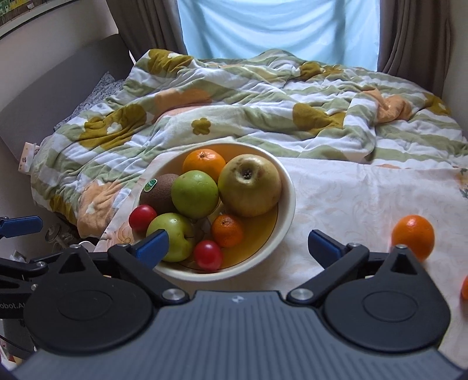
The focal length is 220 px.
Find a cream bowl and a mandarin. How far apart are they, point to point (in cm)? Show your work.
Cream bowl: at (288, 187), depth ≈ 23.8 cm
Mandarin: at (227, 231), depth ≈ 21.5 cm
Offset across the image ≈ 7.9 cm
Depth offset = 23.8 − 21.5 = 2.3 cm
Total distance = √(offset across the image² + depth offset²) = √(7.9² + 2.3²) = 8.2 cm
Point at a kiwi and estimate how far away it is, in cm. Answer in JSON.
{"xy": [159, 193], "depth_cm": 24.3}
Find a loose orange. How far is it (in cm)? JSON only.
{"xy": [413, 236], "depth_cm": 16.2}
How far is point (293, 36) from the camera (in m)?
1.114
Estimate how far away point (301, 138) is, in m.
0.618
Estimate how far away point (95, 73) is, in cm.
102.2
